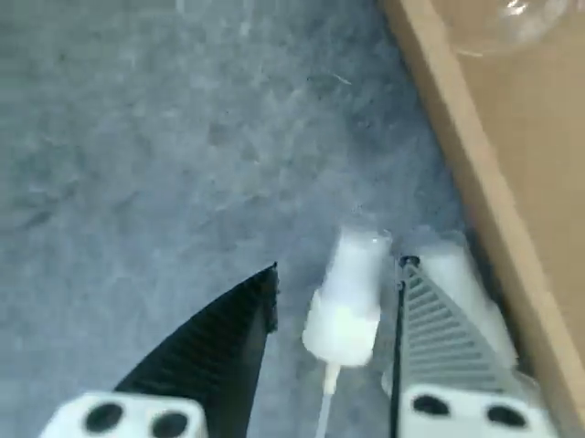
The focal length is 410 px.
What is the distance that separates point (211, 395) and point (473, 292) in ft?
0.24

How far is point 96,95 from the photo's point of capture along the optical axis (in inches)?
5.09

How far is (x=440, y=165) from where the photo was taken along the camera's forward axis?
0.403 ft

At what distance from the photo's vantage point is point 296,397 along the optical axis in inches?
5.94

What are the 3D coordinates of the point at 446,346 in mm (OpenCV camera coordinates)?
(34, 28, 92)

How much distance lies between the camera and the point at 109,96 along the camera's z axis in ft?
0.42

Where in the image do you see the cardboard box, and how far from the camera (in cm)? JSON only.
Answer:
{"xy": [458, 136], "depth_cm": 8.4}

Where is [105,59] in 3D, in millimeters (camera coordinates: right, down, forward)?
(-57, -48, 126)

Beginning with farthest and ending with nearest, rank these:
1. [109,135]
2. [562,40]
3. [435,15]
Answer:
[109,135]
[562,40]
[435,15]

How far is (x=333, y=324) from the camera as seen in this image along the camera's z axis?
0.401ft

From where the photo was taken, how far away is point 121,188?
0.14 metres

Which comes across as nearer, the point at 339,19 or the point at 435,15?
the point at 435,15

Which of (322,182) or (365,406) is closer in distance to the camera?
(322,182)

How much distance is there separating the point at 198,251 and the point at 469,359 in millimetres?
88

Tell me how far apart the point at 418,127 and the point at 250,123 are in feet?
0.16

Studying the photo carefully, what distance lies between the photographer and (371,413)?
149 mm

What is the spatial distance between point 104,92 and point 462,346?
123 millimetres

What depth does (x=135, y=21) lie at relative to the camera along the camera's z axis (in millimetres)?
122
